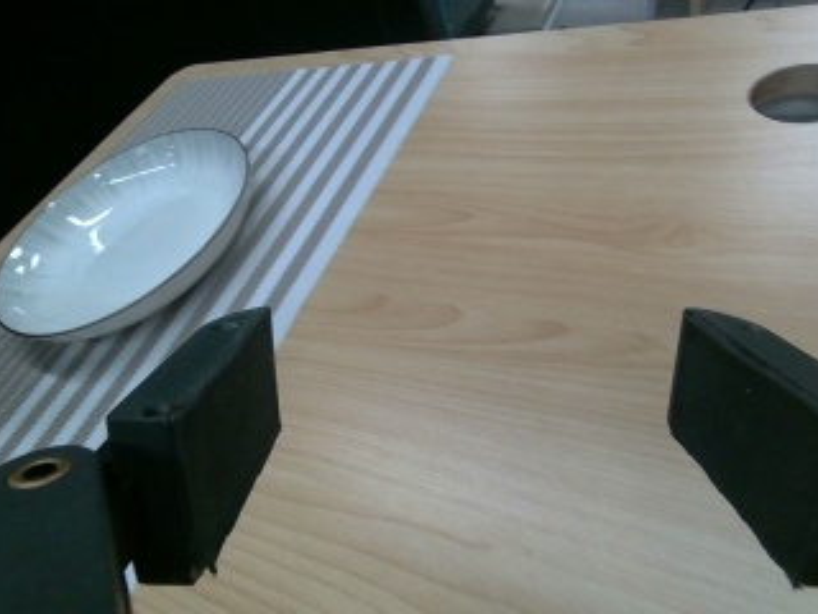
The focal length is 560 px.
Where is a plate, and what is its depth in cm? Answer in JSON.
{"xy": [129, 234], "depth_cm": 39.6}
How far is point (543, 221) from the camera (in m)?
0.28
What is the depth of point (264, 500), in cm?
23.2
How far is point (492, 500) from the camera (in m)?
0.20
